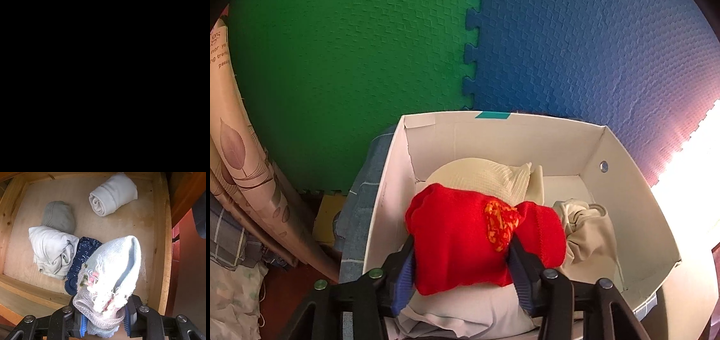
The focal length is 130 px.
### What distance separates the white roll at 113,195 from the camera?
roughly 20 cm

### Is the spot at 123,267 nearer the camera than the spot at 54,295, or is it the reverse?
the spot at 123,267

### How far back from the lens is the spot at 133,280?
roughly 8 cm

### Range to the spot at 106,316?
roughly 7 cm

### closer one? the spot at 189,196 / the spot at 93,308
the spot at 93,308

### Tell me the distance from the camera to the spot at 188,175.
roughly 11 cm

